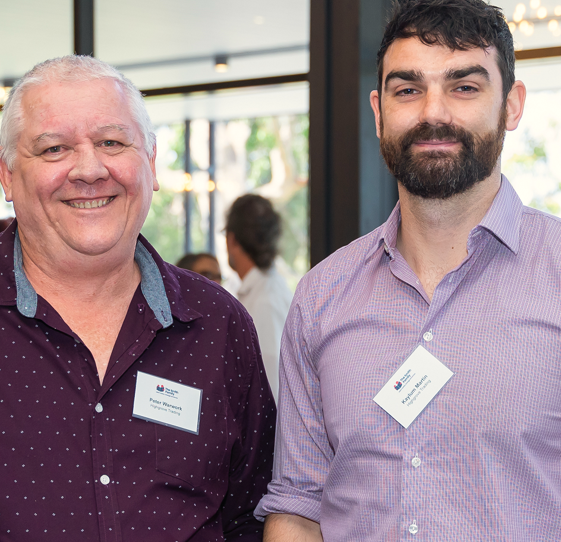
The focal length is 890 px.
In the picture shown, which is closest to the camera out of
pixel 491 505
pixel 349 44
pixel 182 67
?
pixel 491 505

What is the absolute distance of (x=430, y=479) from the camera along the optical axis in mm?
1596

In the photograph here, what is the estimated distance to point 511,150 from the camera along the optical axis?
164 inches

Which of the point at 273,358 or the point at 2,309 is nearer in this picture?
the point at 2,309

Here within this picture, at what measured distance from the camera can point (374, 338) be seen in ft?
5.69

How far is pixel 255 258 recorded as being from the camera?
4551 mm

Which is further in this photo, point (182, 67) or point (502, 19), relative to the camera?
point (182, 67)

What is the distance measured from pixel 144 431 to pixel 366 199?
2758 mm

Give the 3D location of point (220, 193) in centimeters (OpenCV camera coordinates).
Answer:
(-37, -48, 551)

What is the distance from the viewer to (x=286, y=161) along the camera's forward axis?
519cm

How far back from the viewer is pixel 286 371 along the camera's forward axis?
1905 millimetres

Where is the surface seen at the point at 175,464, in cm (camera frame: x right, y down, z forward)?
(-21, 38, 174)

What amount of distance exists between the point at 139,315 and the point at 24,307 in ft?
0.77

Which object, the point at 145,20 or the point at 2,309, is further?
the point at 145,20

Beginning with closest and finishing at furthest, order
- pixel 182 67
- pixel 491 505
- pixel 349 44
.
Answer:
pixel 491 505
pixel 349 44
pixel 182 67

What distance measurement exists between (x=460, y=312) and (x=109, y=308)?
0.71 meters

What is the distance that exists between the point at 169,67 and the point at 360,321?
146 inches

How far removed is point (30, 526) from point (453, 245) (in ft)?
3.13

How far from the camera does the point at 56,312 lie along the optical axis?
1742 mm

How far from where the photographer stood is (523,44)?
421 cm

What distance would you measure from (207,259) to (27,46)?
71.6 inches

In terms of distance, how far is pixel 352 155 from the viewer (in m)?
4.33

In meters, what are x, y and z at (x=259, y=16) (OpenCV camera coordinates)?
(-0.11, -1.38, 4.92)
